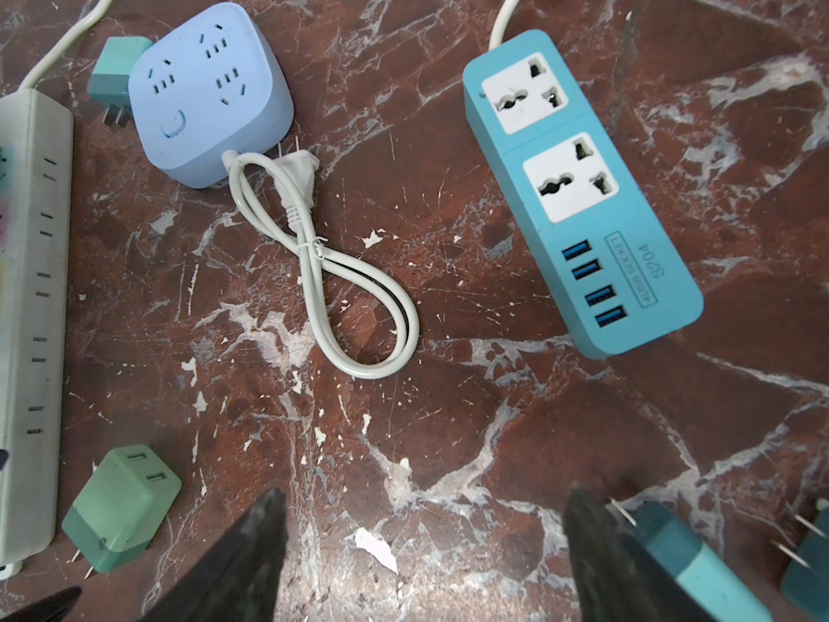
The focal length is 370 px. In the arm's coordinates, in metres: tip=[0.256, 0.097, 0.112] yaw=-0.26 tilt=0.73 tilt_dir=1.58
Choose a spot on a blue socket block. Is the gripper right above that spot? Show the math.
Blue socket block: pixel (628, 296)
Spot straight below the gripper: (463, 444)
Offset right in the picture ~ 0.078 m
Offset up in the picture ~ 0.063 m
Picture right, in the arm's axes = (cos(yaw), sin(yaw)) = (cos(-0.26), sin(-0.26)) = (0.966, -0.257)
Picture up, in the arm's axes = (-sin(yaw), cos(yaw)) = (0.257, 0.966)
Move = offset right * picture right + offset up * picture up = 0.078 * (0.966, -0.257) + 0.063 * (0.257, 0.966) = (0.092, 0.041) m
Goal = tip + move = (0.256, 0.097) + (0.092, 0.041) = (0.348, 0.138) m
Distance to move = sqrt(0.092**2 + 0.041**2) = 0.101 m
Lined up (within 0.02 m)? 0.101 >= 0.02, so no
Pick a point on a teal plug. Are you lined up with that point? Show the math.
Teal plug: pixel (122, 49)
Spot straight below the gripper: (463, 444)
Offset right in the picture ~ -0.235 m
Offset up in the picture ~ 0.253 m
Picture right, in the arm's axes = (cos(yaw), sin(yaw)) = (cos(-0.26), sin(-0.26)) = (0.966, -0.257)
Picture up, in the arm's axes = (-sin(yaw), cos(yaw)) = (0.257, 0.966)
Move = offset right * picture right + offset up * picture up = -0.235 * (0.966, -0.257) + 0.253 * (0.257, 0.966) = (-0.162, 0.305) m
Goal = tip + move = (0.256, 0.097) + (-0.162, 0.305) = (0.094, 0.402) m
Distance to move = sqrt((-0.162)**2 + 0.305**2) = 0.345 m
Lined up (within 0.02 m)? 0.345 >= 0.02, so no
